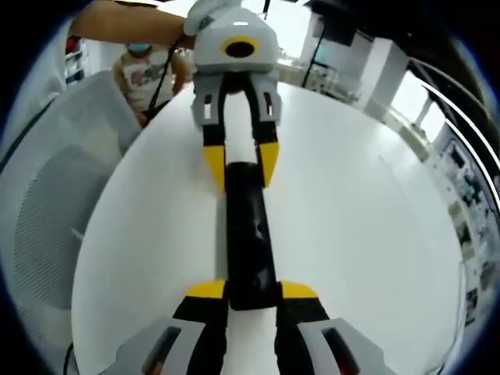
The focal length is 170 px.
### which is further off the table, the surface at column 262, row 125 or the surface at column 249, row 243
surface at column 262, row 125

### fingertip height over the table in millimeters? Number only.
24

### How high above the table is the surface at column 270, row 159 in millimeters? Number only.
52

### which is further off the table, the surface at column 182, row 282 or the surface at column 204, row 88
surface at column 204, row 88

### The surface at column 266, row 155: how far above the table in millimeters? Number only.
55

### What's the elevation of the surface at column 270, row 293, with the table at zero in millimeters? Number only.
36

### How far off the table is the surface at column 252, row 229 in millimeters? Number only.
38

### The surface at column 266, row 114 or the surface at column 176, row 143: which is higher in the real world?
surface at column 266, row 114

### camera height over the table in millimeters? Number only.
156

